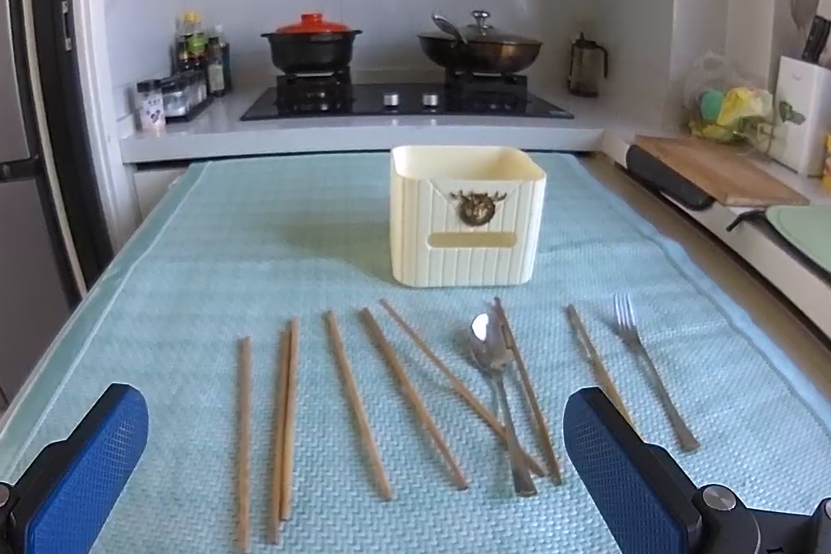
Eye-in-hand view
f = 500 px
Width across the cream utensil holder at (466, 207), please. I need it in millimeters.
It measures about 159 mm.
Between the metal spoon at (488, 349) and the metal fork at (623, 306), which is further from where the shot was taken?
The metal fork is further.
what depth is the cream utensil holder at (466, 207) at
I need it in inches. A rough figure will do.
Roughly 19 in from the viewpoint.
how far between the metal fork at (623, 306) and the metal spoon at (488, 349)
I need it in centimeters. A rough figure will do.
Straight line: 19 cm.
